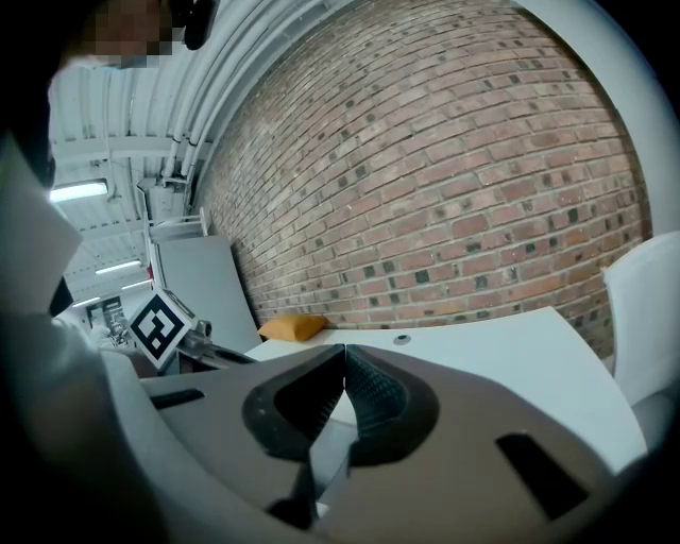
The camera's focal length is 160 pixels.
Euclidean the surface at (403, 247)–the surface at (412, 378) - 48.3 cm
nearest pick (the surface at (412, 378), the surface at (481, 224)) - the surface at (412, 378)
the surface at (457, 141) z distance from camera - 33.3 cm
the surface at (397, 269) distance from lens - 52.4 cm
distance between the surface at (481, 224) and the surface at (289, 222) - 76.5 cm
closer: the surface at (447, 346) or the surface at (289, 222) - the surface at (447, 346)
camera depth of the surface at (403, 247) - 49.9 cm
